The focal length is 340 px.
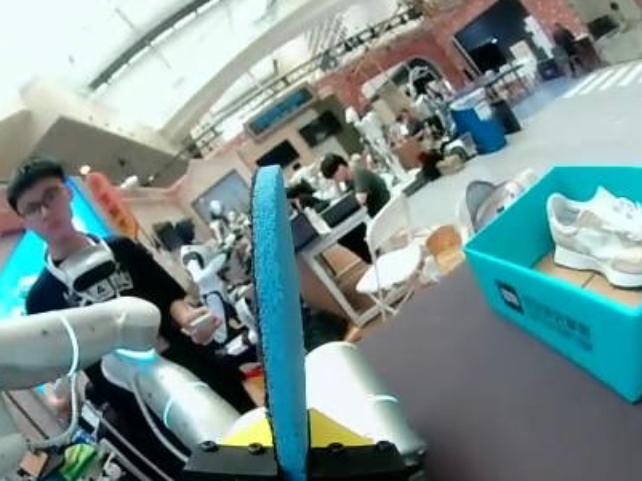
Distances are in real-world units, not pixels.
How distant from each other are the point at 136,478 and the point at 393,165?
16.259 ft

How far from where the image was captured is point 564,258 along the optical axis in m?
0.496

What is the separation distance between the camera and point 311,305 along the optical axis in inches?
94.78

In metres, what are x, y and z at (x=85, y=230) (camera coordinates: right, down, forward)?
(-0.971, -0.076, 1.158)

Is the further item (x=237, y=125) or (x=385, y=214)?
(x=237, y=125)

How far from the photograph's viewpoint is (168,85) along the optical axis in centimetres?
662.8

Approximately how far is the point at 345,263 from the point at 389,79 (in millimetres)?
4503

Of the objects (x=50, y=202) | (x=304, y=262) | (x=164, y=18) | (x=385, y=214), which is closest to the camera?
(x=50, y=202)

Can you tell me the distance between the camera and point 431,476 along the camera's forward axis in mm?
346

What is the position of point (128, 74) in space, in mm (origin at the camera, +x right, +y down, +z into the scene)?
(-4220, -3966, 6121)

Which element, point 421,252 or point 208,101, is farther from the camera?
point 208,101

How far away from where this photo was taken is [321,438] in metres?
0.090

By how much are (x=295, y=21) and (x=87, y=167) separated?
5427 mm

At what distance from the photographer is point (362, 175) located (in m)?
2.854

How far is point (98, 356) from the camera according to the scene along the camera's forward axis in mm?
425

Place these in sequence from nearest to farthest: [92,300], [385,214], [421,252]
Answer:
[92,300] → [385,214] → [421,252]

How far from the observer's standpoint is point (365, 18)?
6.412 m

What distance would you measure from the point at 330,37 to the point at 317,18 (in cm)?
55.8

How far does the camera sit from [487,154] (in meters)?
4.123

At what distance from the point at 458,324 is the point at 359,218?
5.914ft

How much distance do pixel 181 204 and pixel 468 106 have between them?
613.2cm

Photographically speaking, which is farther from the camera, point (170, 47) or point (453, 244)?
point (170, 47)

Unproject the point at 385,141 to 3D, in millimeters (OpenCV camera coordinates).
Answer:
(992, -1534, 5005)
